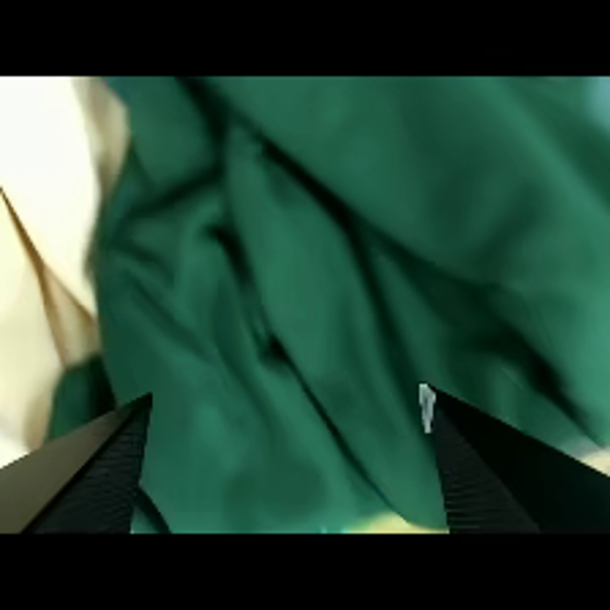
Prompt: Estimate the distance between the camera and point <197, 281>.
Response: Point <197, 281> sits 0.228 m from the camera.

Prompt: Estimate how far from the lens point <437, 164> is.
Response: The picture puts point <437, 164> at a depth of 0.214 m.

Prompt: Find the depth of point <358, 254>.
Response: As far as I can tell, point <358, 254> is 0.233 m from the camera.

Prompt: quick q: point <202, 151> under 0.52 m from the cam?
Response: Yes

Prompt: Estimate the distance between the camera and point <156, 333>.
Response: Point <156, 333> lies at roughly 0.229 m from the camera.

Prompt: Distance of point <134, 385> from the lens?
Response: Point <134, 385> has a depth from the camera of 0.230 m.

